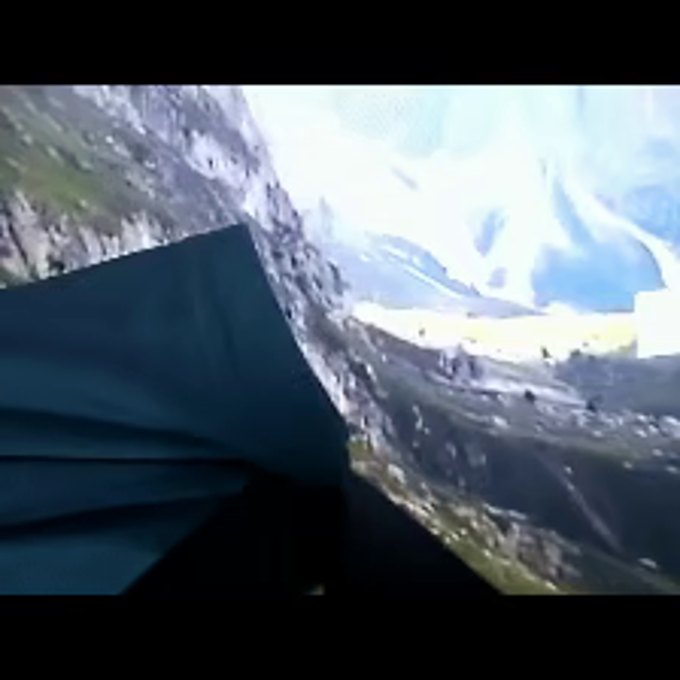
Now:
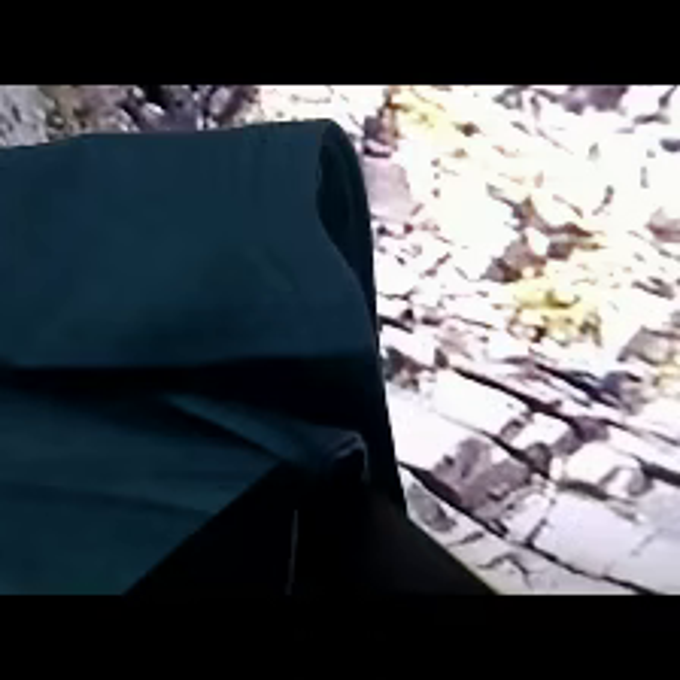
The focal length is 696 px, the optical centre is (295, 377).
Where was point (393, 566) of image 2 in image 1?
on the gripper
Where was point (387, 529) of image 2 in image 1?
on the gripper
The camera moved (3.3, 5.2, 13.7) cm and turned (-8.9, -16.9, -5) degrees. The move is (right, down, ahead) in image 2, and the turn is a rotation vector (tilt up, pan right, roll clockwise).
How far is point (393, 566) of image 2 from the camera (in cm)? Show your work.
Same point in image 1: it moves with the camera, so can't triangulate
Depth ≈ 10.6 cm
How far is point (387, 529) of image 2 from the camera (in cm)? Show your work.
Same point in image 1: it moves with the camera, so can't triangulate
Depth ≈ 11.9 cm
